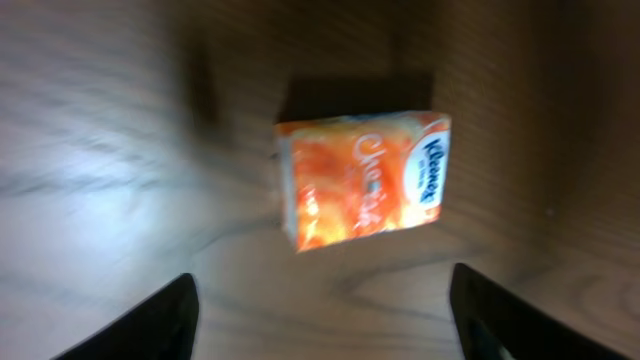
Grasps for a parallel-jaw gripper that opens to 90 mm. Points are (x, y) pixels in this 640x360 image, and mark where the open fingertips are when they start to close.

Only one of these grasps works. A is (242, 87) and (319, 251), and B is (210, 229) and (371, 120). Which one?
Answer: A

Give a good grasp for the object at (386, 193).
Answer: [[280, 73], [301, 253]]

